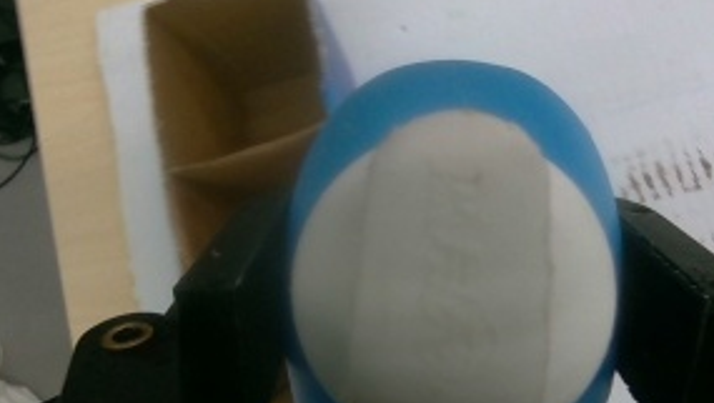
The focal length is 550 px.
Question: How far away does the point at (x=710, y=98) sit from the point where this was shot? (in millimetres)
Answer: 412 mm

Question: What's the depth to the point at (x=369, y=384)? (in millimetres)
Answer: 71 mm

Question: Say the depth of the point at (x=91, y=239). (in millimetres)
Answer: 510 mm

